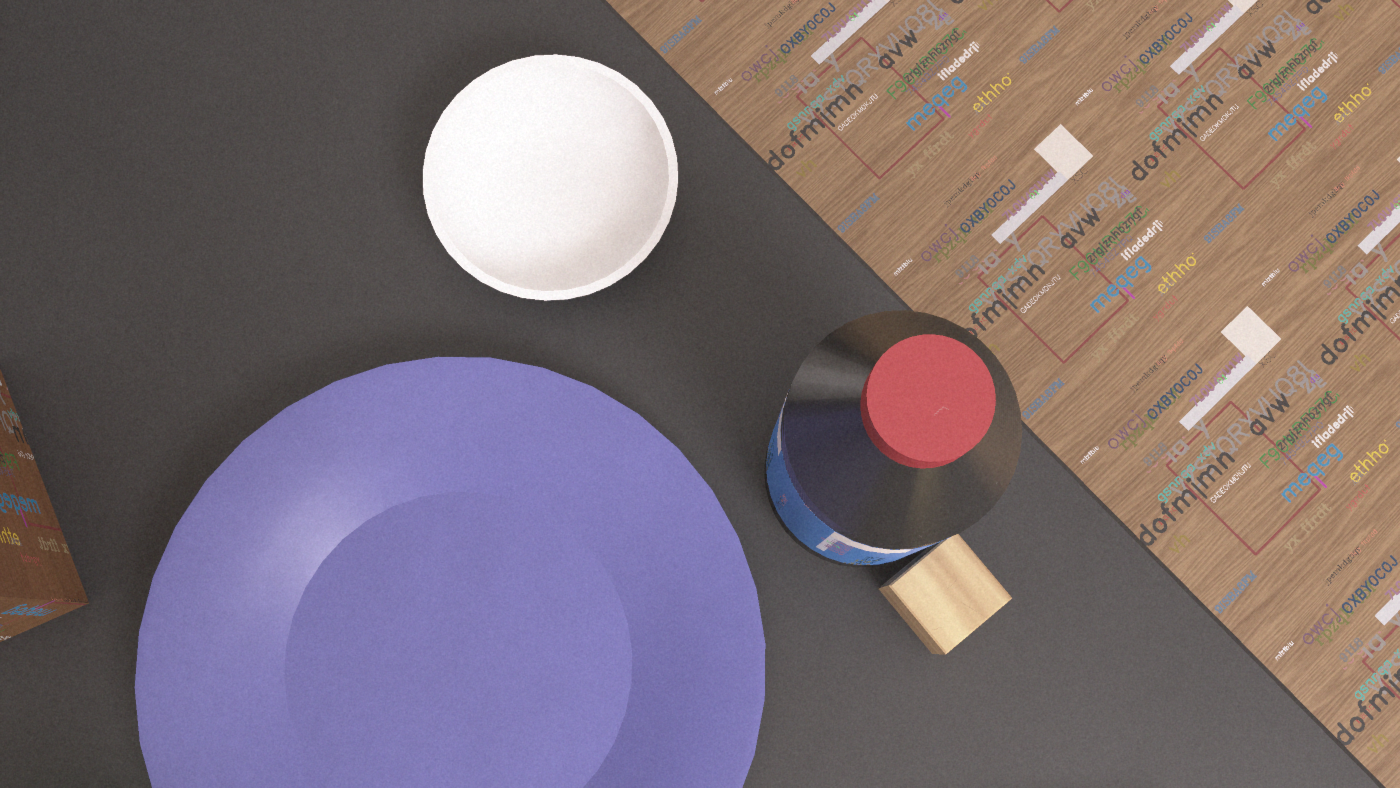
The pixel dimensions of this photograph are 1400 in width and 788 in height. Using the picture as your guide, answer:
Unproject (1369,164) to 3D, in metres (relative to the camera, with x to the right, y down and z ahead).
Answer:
(0.633, -0.217, 1.426)

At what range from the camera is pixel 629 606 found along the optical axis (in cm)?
48.7

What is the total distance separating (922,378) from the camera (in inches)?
13.80

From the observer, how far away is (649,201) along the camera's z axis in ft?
1.65

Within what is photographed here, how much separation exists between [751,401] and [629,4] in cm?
102.0

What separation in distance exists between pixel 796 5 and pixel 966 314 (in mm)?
341

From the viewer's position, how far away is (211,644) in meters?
0.48

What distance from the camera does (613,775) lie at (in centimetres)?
47.7

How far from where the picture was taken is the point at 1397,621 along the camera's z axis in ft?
4.45

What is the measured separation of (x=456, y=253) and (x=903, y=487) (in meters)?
0.18

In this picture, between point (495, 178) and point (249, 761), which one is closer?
point (249, 761)

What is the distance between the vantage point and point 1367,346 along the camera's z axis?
139.7 centimetres

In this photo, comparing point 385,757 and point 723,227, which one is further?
point 723,227

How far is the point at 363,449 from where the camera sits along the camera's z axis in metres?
0.49

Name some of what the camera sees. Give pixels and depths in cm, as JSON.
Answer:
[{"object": "bottle", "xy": [892, 439], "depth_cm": 34.8}, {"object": "block", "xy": [945, 594], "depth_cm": 46.6}]

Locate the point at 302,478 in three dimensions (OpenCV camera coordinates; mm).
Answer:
(-128, 27, 485)

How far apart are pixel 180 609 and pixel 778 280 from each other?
22.1cm
